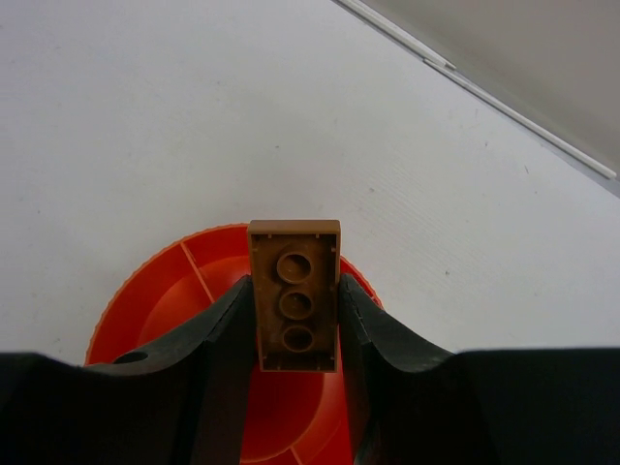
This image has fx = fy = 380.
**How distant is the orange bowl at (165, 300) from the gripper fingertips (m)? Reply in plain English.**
Measured at the fingertips, my distance to the orange bowl at (165, 300) is 0.110 m.

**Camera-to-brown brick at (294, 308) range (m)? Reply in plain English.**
The depth of the brown brick at (294, 308) is 0.145 m.

